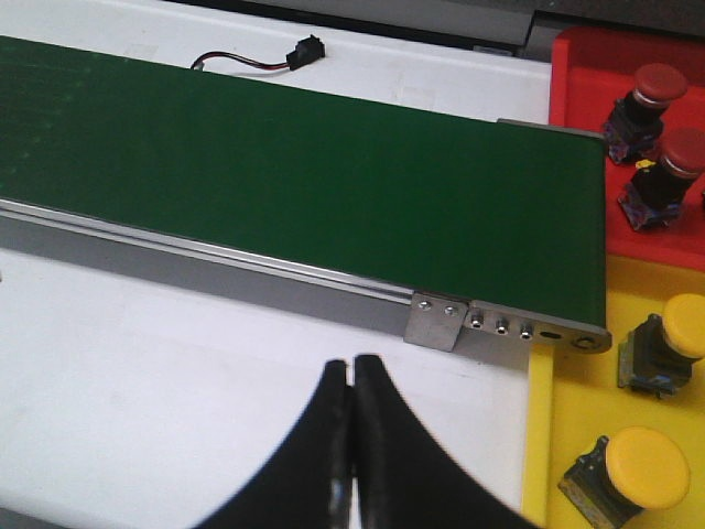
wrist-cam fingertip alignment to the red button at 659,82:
223 mm right, 46 mm up
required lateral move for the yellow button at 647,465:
right
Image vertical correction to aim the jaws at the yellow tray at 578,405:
down
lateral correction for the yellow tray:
right
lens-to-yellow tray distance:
350 mm
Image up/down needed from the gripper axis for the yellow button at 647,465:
down
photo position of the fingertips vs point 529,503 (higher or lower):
higher
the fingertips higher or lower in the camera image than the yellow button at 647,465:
higher
